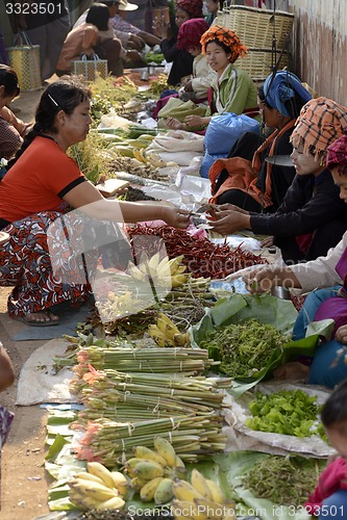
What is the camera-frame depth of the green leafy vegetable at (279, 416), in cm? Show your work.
Opposite edges: (249, 406), (318, 415)
Real span parallel to the image plane: about 28.6 cm
Apparent span = sqrt((318 - 249)^2 + (415 - 406)^2) = 70 px
Focal length: about 790 px
Distance = focal length * real span / apparent span = 790 * 28.6 / 70 = 322.8 cm
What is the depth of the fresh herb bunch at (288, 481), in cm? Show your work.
Opposite edges: (244, 472), (315, 486)
Real span parallel to the image plane: about 26.4 cm
Apparent span = sqrt((315 - 244)^2 + (486 - 472)^2) = 72 px
Distance = focal length * real span / apparent span = 790 * 26.4 / 72 = 289.7 cm
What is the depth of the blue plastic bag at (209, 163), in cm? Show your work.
Opposite edges: (224, 153), (203, 177)
Real span parallel to the image plane: about 28.4 cm
Apparent span = sqrt((224 - 203)^2 + (177 - 153)^2) = 32 px
Distance = focal length * real span / apparent span = 790 * 28.4 / 32 = 701.1 cm
